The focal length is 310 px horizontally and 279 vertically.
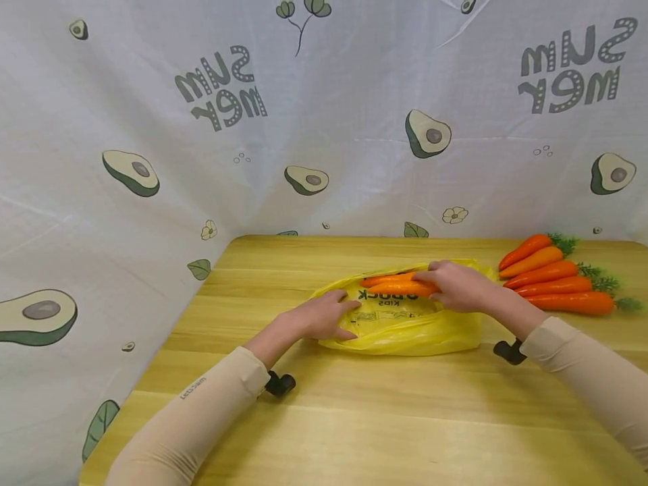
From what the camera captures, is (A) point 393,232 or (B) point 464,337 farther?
(A) point 393,232

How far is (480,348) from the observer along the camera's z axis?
1.677 ft

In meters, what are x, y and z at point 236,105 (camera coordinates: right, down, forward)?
(-0.164, -0.288, 0.609)

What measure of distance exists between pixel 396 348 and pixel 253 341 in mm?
226

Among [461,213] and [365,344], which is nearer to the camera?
[365,344]

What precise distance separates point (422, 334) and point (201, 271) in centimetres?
49.5

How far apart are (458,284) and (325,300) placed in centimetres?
22.4

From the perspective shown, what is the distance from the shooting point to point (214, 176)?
0.688 meters

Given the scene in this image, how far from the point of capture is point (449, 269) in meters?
0.494

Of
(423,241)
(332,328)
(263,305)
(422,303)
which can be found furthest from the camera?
(423,241)

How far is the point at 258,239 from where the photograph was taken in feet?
2.752

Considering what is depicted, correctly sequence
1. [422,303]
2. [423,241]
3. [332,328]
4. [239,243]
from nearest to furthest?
[332,328] → [422,303] → [423,241] → [239,243]

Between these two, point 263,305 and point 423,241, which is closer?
point 263,305

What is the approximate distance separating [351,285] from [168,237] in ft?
1.216

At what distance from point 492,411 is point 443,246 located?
0.388 meters

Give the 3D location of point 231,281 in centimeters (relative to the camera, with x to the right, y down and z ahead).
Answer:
(-20.7, 9.7, 72.8)

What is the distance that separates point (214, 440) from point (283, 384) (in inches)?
4.45

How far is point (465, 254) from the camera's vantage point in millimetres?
680

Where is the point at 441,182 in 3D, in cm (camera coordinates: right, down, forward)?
(24.6, -14.2, 64.2)

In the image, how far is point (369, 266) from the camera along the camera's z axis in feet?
2.301

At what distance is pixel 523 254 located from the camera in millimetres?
638

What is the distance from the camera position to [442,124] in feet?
1.838

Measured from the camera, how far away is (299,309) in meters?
0.513
